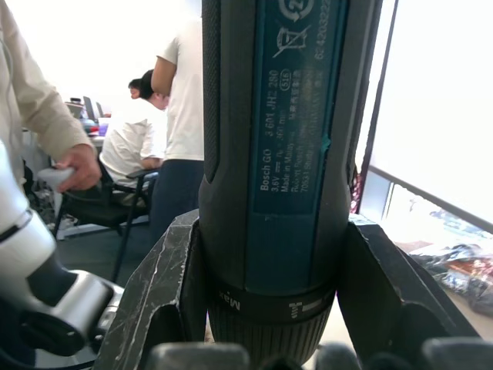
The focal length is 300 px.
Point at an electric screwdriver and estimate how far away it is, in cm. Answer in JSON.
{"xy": [286, 62], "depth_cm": 5.6}
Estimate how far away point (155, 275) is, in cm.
6.3
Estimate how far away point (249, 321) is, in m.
0.076
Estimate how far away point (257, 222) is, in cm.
6.5
